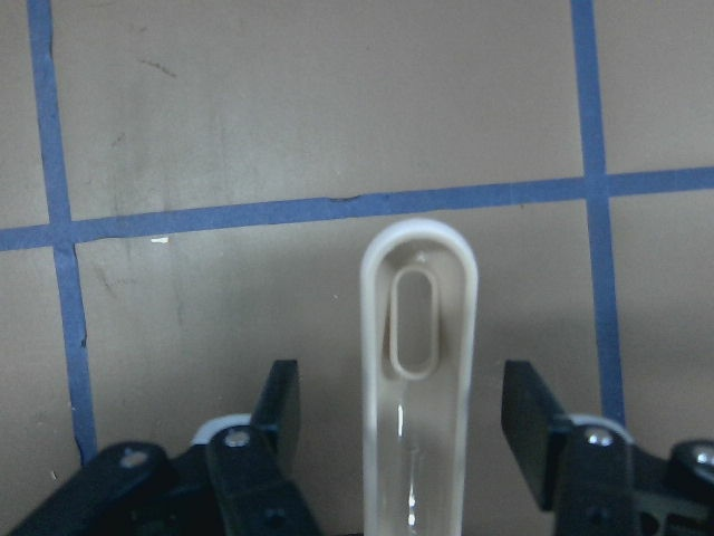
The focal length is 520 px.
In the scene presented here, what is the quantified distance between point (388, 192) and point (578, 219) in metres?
0.085

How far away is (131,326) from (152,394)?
0.032 metres

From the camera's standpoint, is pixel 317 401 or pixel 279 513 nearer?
pixel 279 513

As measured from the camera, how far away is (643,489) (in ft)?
0.322

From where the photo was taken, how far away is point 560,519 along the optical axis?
83mm

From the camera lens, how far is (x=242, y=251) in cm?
23.3

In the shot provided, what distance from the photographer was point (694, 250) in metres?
0.227

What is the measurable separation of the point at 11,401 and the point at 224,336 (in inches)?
4.09

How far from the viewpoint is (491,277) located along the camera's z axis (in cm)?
22.9

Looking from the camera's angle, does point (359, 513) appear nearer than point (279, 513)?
No

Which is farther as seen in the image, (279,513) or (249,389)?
(249,389)

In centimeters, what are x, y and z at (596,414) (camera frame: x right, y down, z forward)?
(10.3, 6.5, 22.7)

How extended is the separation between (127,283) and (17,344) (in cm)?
6.0

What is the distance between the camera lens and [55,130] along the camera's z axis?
0.775 ft

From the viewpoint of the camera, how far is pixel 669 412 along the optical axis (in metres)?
0.226

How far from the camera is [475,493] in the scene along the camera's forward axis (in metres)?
0.228

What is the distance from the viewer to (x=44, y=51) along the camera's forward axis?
23.7 cm

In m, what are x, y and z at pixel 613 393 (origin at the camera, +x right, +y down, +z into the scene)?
(0.111, 0.056, 0.227)

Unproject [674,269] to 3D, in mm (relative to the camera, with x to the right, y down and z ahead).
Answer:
(138, 1, 227)

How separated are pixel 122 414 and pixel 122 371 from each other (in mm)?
20
